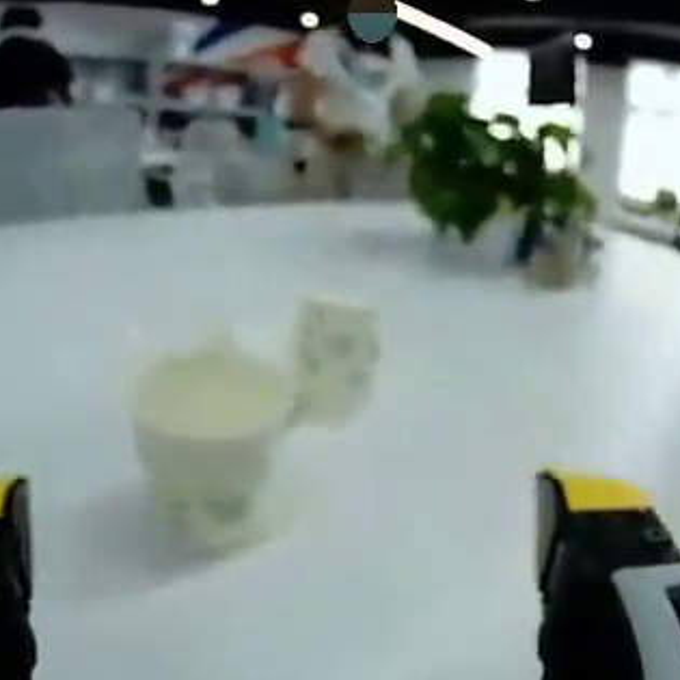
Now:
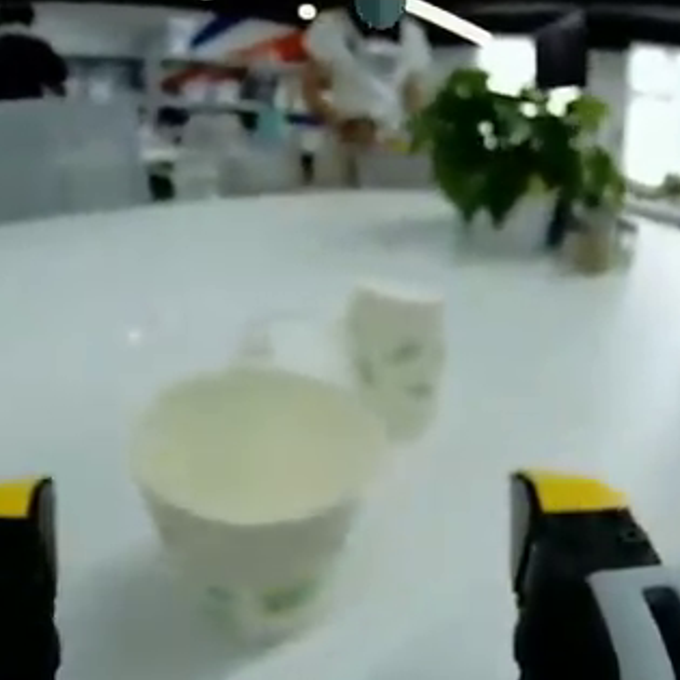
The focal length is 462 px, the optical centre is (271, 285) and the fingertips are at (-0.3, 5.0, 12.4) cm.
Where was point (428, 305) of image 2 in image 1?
[360, 309]
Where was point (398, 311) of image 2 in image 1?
[335, 313]
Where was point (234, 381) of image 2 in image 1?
[195, 360]
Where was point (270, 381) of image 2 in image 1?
[222, 361]
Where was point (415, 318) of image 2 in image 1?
[349, 319]
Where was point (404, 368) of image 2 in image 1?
[343, 361]
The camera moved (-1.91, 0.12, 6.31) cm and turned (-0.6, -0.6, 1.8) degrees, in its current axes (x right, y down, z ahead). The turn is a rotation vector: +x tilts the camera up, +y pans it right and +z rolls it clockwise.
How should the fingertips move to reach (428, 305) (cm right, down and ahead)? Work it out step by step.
In image 1: (360, 309)
Lens distortion: small
Corrected for the turn = (360, 309) rotated by (0.6, 0.6, -1.8) degrees = (366, 301)
Parallax in x = 366 - 428 = -62 px
Pixels from centre = 366 - 271 = 95 px
Depth = (focal length * move right - pixels from centre * move ahead) / parallax = (462 * (-1.91) - 95 * 6.31) / (-62) = (-882.42 - 599.45) / (-62) = -1481.87 / (-62) = 23.9 cm
Right of the camera: about 8.5 cm
Down from the camera: about 1.1 cm
From the fingertips = (right, down, depth) - fingertips = (8.5, 1.1, 23.9) - (-0.3, 5.0, 12.4) = (8.8, -3.9, 11.5) cm
Would closing now pinch that exact spot? no
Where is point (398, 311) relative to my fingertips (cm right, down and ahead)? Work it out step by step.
In image 1: (335, 313)
Lens distortion: small
Corrected for the turn = (335, 313) rotated by (0.6, 0.6, -1.8) degrees = (341, 306)
Parallax in x = 341 - 398 = -57 px
Pixels from centre = 341 - 271 = 70 px
Depth = (focal length * move right - pixels from centre * move ahead) / parallax = (462 * (-1.91) - 70 * 6.31) / (-57) = (-882.42 - 441.7) / (-57) = -1324.12 / (-57) = 23.2 cm
Right of the camera: about 6.6 cm
Down from the camera: about 1.4 cm
From the fingertips = (right, down, depth) - fingertips = (6.6, 1.4, 23.2) - (-0.3, 5.0, 12.4) = (6.9, -3.6, 10.8) cm
Would closing now pinch that exact spot? no
